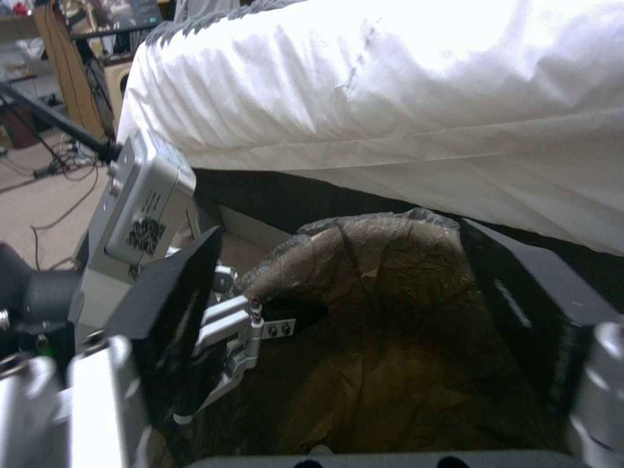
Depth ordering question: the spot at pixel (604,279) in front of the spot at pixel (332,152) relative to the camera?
Yep
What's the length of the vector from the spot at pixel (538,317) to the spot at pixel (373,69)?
Roughly 14.3 inches
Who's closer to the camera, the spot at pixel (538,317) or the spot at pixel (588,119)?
The spot at pixel (538,317)
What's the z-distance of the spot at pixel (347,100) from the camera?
Roughly 17.5 inches
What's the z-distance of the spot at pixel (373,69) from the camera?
Roughly 16.2 inches
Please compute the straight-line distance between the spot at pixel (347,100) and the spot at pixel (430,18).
Roughly 4.9 inches
